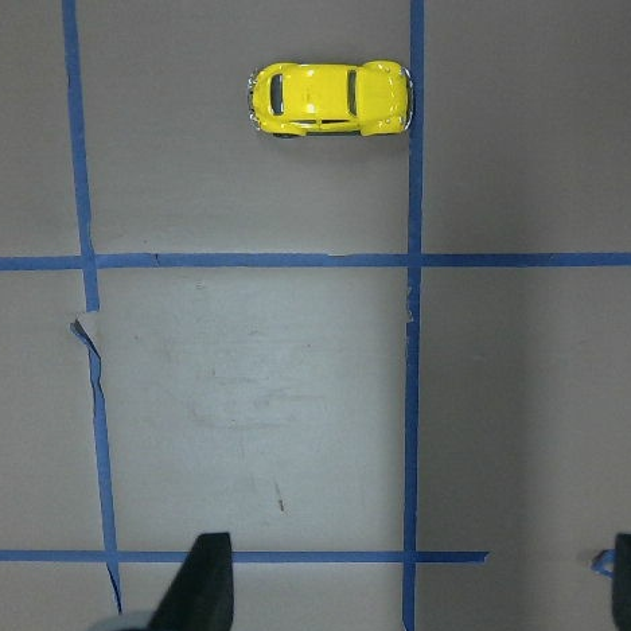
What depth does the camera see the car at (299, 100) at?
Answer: Maybe 41.8 cm.
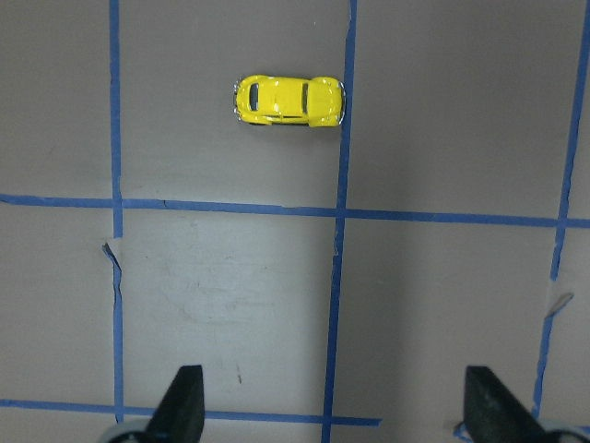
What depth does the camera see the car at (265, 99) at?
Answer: Maybe 42.7 cm.
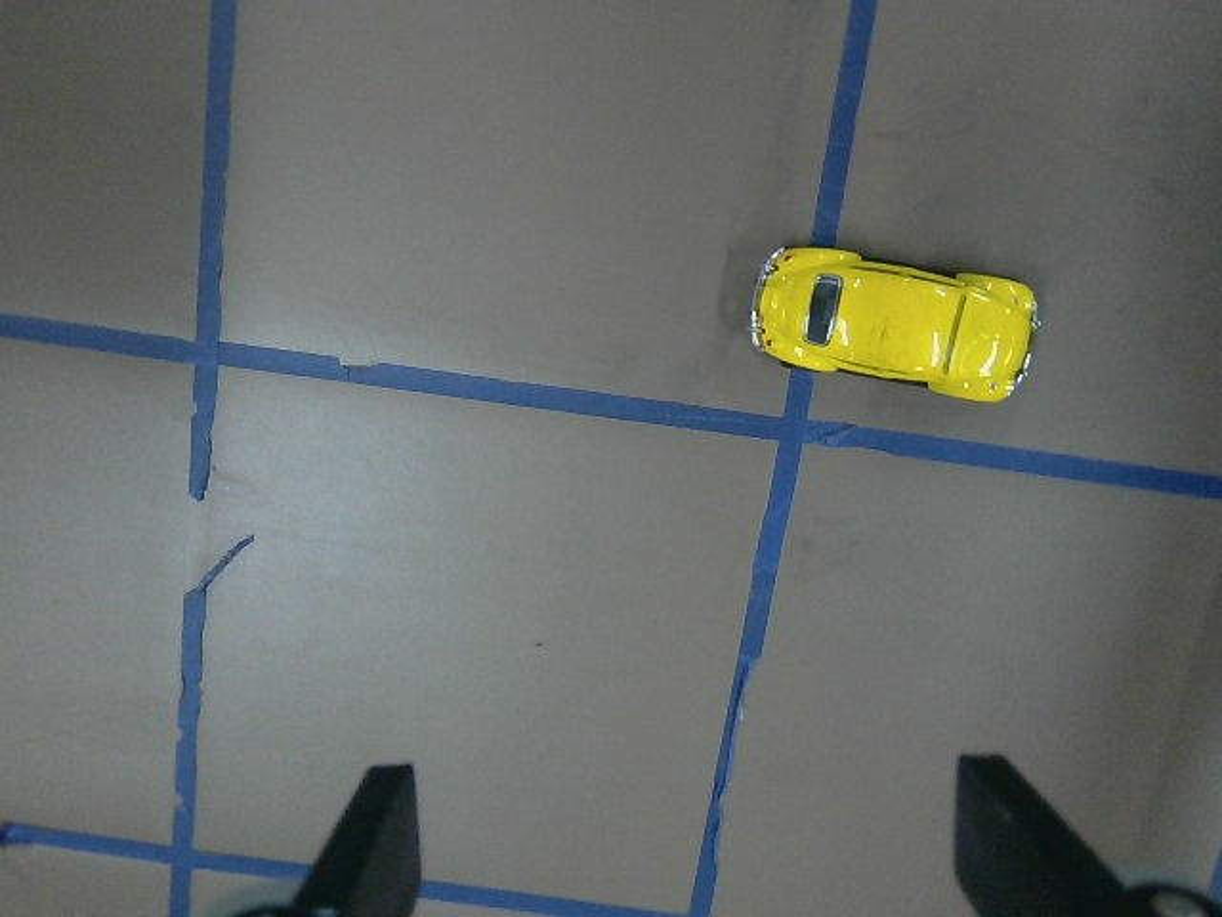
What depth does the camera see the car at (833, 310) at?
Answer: Maybe 33.4 cm.
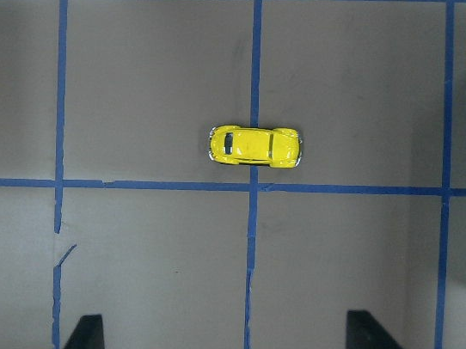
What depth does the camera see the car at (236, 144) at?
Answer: Maybe 48.2 cm.
